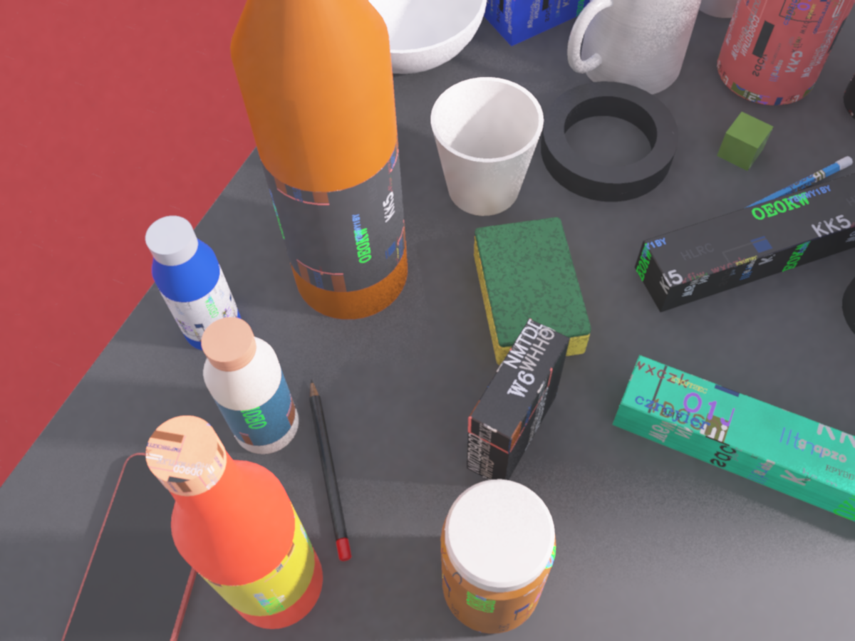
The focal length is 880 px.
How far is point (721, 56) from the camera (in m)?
0.77
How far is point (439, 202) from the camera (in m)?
0.72
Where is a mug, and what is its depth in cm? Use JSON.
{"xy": [633, 41], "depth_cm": 72.2}
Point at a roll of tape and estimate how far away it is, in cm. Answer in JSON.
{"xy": [620, 107], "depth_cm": 75.0}
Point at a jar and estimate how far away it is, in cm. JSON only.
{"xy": [496, 555], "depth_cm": 45.7}
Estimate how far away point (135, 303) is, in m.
1.44
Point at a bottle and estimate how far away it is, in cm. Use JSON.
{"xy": [249, 386], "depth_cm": 53.5}
